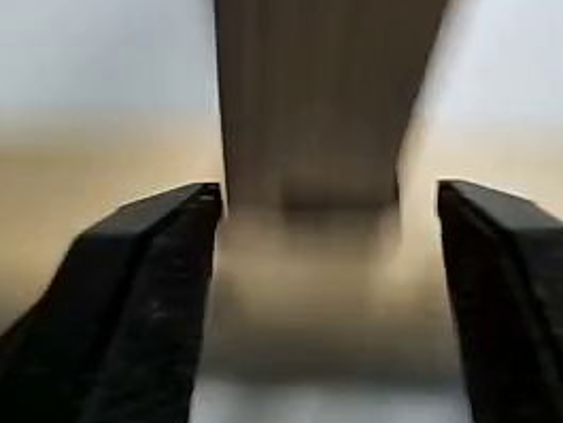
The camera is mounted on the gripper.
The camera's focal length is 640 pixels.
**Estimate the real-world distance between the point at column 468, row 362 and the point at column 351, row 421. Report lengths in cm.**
Somewhere around 4.1 cm.

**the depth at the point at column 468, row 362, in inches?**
It's roughly 3.2 in from the lens.

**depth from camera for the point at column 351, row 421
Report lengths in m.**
Somewhere near 0.116 m.

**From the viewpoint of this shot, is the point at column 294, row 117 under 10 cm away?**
yep

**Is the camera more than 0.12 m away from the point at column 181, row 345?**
nope

